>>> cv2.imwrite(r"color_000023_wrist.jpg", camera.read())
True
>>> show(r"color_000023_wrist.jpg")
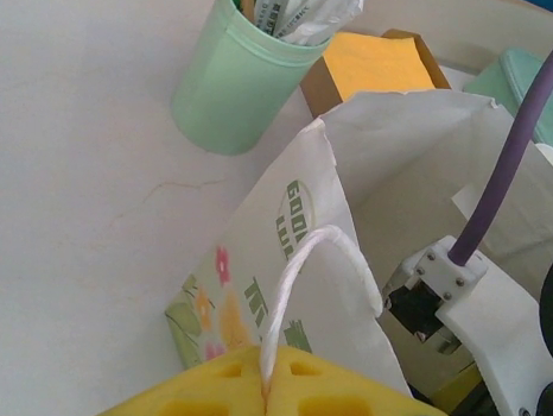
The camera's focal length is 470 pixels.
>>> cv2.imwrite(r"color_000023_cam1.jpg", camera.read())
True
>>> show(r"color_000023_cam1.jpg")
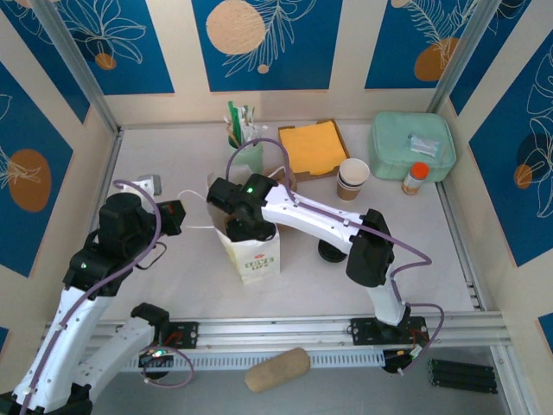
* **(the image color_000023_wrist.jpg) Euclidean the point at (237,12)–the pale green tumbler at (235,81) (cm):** 6.1
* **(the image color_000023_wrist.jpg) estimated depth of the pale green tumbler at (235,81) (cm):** 39.8
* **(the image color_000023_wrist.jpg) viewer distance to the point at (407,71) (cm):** 64.6
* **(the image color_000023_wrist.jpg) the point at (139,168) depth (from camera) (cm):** 42.9
